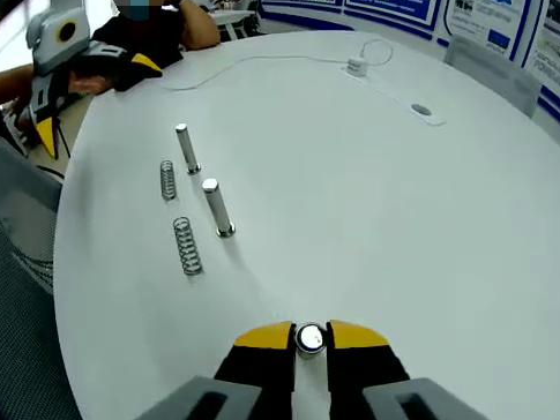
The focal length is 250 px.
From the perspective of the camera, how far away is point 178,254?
195 mm

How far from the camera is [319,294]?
0.558 ft

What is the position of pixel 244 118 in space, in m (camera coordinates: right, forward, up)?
(-0.053, 0.327, 0.129)

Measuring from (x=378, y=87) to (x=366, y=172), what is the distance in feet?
0.89

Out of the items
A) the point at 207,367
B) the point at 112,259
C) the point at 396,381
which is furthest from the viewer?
the point at 112,259

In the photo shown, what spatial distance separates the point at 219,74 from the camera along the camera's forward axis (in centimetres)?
45.9

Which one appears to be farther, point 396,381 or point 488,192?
point 488,192

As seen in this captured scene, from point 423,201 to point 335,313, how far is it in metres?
0.15

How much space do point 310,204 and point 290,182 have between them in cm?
3.4

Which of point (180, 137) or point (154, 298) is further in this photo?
point (180, 137)

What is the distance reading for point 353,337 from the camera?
0.277ft

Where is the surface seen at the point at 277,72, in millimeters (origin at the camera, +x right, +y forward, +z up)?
(-12, 448, 285)

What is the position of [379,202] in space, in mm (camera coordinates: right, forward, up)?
(96, 223, 7)

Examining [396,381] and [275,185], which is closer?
[396,381]

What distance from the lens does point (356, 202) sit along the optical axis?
0.734ft

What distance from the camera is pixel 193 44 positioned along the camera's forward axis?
24.75 inches

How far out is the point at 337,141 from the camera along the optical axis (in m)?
0.29

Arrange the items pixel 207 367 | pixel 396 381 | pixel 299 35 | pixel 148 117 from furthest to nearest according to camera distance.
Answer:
pixel 299 35 > pixel 148 117 > pixel 207 367 > pixel 396 381

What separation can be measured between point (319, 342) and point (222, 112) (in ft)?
1.10

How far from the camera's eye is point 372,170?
0.826 ft

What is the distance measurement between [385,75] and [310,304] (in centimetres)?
52.3

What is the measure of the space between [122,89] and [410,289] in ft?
2.32

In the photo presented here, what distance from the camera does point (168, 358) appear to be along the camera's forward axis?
0.460 feet
